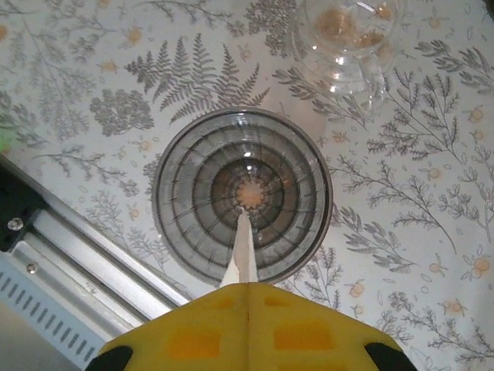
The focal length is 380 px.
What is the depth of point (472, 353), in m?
0.344
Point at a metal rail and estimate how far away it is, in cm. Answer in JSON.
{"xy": [46, 254], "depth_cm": 40.7}
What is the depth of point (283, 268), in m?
0.221
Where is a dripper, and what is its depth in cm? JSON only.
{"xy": [191, 201], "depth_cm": 23.8}
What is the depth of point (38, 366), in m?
0.402
